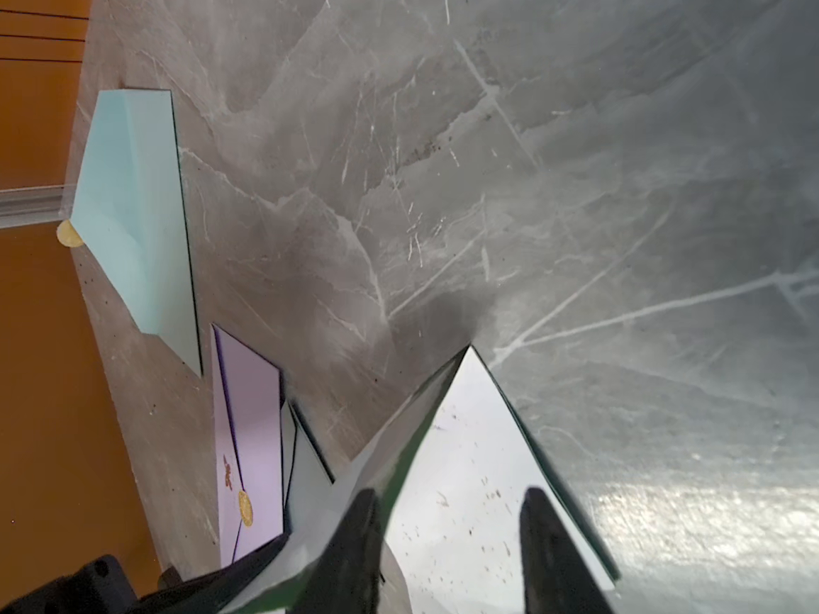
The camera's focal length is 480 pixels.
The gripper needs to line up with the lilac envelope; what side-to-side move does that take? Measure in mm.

Left: 146 mm

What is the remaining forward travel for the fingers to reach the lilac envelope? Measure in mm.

198 mm

